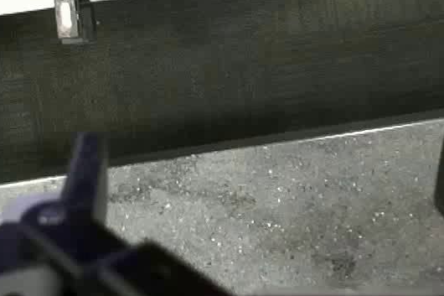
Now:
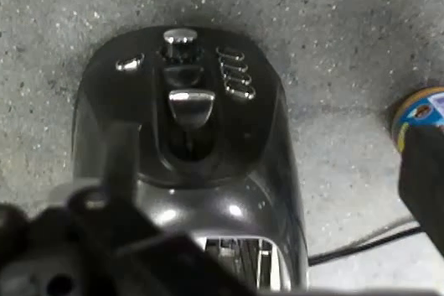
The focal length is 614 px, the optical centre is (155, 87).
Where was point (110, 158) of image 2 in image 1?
on the gripper
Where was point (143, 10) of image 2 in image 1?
out of view
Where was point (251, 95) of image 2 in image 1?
out of view
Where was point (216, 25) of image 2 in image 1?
out of view
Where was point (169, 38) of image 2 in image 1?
out of view
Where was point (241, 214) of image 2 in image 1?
out of view
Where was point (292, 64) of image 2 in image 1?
out of view
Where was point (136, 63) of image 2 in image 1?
out of view
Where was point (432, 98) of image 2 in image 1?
out of view
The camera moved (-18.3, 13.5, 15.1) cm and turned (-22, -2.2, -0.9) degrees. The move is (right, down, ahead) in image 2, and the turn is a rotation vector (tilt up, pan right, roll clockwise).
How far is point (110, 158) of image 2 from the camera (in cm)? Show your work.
Same point in image 1: it moves with the camera, so can't triangulate
Estimated depth ≈ 14.2 cm
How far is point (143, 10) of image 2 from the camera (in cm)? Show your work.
Same point in image 1: out of view, so can't triangulate
Estimated depth ≈ 46.8 cm
